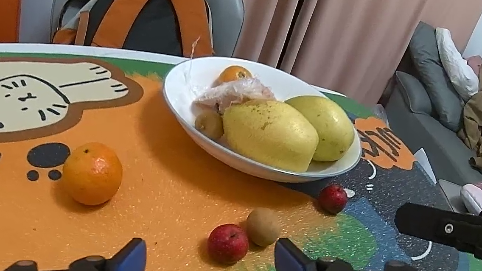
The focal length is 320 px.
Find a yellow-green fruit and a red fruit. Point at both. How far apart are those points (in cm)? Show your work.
Yellow-green fruit: at (268, 132), depth ≈ 23.2 cm
Red fruit: at (228, 241), depth ≈ 19.3 cm
Difference across the image ≈ 7.9 cm
Depth difference = 23.2 - 19.3 = 3.9 cm
Distance = √(difference across the image² + depth difference²) = √(7.9² + 3.9²) = 8.8 cm
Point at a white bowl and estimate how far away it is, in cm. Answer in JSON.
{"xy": [190, 78], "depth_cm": 32.2}
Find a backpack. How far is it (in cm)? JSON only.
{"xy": [141, 15], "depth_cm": 60.2}
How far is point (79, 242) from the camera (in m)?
0.185
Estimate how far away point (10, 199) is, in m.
0.192
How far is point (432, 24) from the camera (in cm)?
156.7
